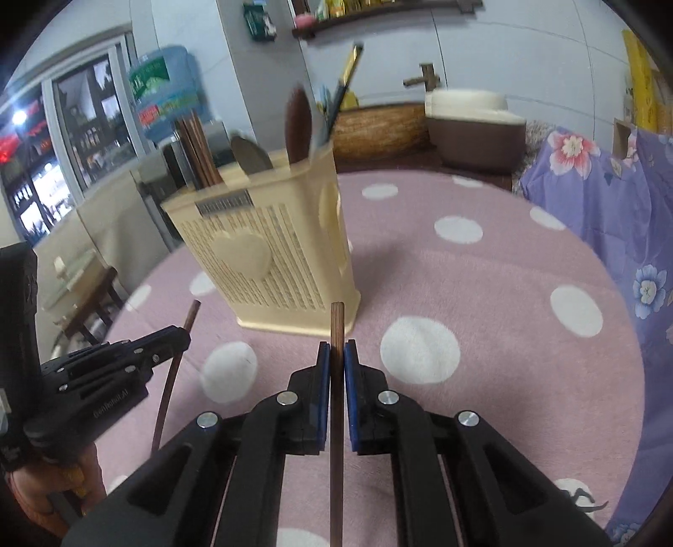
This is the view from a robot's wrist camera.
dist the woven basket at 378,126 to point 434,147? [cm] 21.2 centimetres
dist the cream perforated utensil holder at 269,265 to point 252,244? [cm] 2.1 centimetres
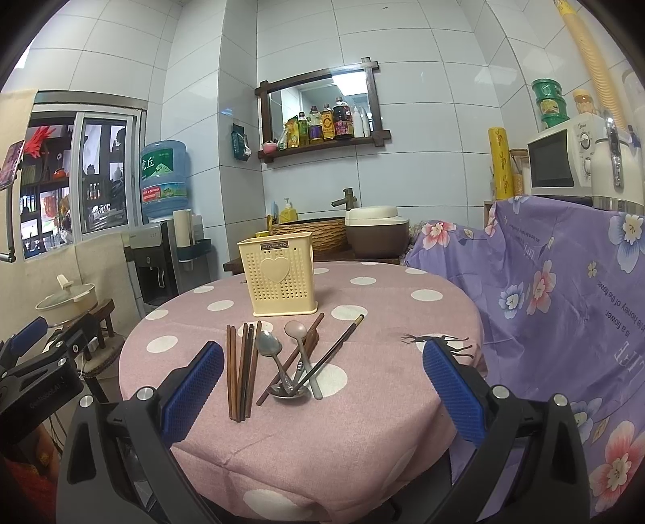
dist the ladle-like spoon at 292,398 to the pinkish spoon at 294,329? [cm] 14.0 centimetres
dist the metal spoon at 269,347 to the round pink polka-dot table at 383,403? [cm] 19.0 centimetres
